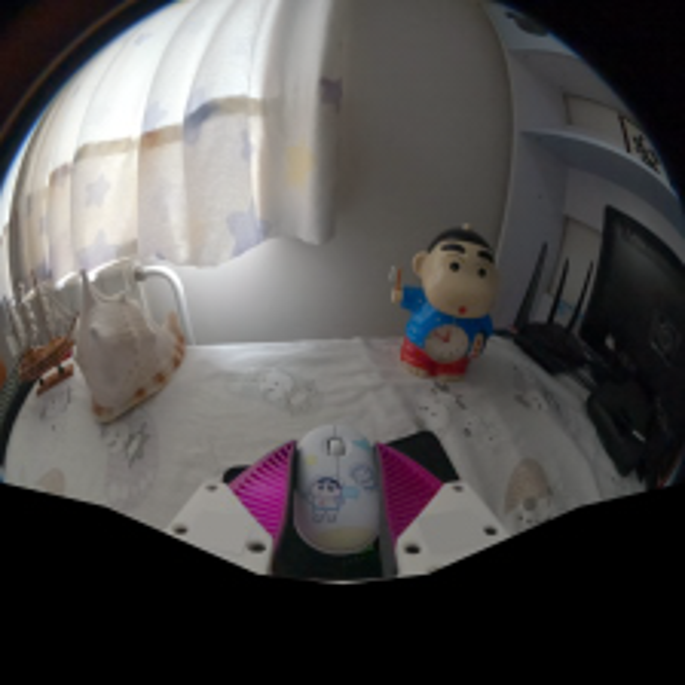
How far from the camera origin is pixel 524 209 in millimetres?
535

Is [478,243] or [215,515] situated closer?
[215,515]

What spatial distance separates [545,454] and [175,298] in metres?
0.792

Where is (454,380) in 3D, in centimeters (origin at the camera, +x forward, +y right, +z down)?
(39.4, 17.5, 6.2)

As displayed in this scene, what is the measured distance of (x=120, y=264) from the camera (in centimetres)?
45.5

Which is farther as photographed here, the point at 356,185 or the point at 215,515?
the point at 356,185

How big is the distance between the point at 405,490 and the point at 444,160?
64.6 centimetres

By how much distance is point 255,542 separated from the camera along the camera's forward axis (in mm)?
63

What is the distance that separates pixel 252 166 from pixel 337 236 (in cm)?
24.8

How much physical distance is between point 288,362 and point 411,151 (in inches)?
20.02

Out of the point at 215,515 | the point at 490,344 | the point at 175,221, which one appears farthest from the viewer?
the point at 490,344

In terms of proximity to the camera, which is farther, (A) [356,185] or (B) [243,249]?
(A) [356,185]

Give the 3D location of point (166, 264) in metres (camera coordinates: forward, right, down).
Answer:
(0.493, -0.401, -0.175)

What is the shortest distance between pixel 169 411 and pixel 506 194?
855mm

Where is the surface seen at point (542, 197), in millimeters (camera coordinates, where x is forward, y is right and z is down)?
(510, 576, -415)

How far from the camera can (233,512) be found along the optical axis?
0.077 m

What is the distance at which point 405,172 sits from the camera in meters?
0.493

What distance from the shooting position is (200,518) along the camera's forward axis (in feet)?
0.225

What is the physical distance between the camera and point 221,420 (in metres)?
0.297

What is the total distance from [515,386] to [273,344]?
1.388 feet

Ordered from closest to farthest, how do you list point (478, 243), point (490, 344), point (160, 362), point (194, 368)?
point (478, 243)
point (160, 362)
point (194, 368)
point (490, 344)

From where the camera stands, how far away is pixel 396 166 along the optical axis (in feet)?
1.582

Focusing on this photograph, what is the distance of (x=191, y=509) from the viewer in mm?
72
